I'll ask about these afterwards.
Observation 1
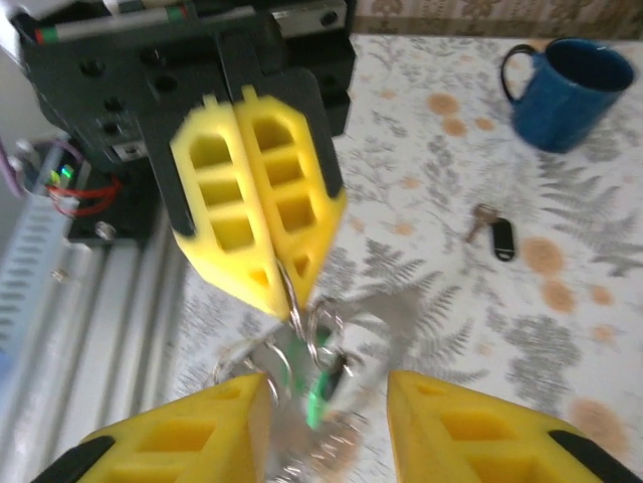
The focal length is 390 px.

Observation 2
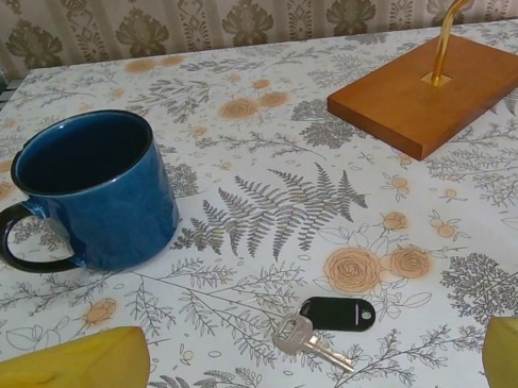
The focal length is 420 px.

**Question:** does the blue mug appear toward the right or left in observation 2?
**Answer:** left

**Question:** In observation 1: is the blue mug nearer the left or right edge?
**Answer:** right

